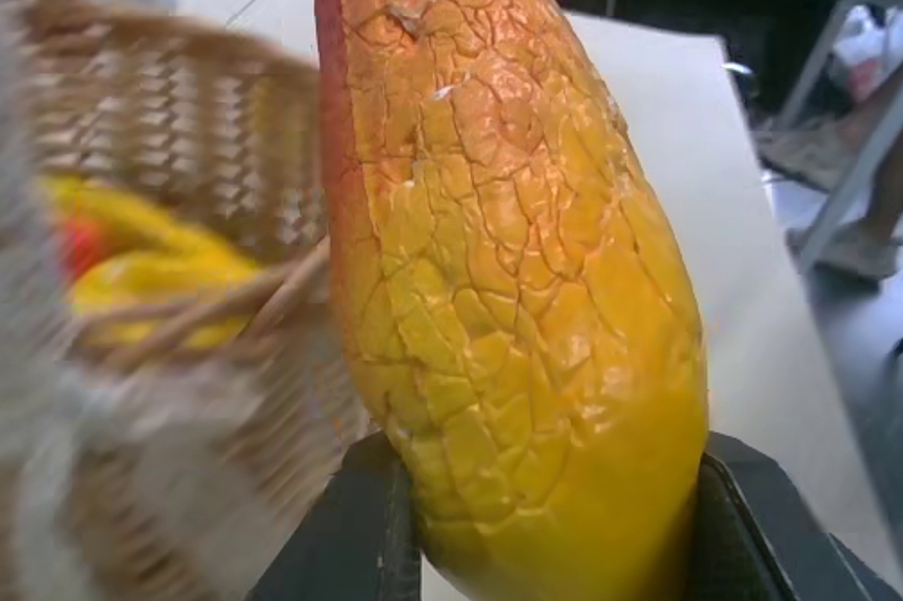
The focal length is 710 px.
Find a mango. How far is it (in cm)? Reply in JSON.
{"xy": [514, 300], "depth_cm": 7.3}
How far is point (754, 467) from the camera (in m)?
0.075
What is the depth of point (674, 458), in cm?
7.5
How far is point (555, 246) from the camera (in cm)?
7.4
